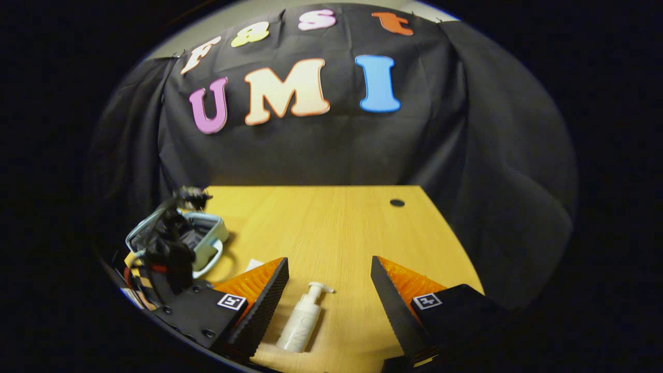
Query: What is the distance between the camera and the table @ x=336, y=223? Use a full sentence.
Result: The table @ x=336, y=223 sits 510 millimeters from the camera.
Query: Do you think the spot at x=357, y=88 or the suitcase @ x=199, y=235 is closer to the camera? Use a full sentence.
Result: When the spot at x=357, y=88 and the suitcase @ x=199, y=235 are compared by distance to the camera, the closer is the suitcase @ x=199, y=235.
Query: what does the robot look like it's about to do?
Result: probably pick up the white pump bottle
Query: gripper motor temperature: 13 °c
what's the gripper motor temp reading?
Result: 13 °c
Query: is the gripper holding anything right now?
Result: no, its jaws are open and it isn't holding anything.
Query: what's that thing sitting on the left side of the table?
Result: it's a pale blue case with a looped handle.
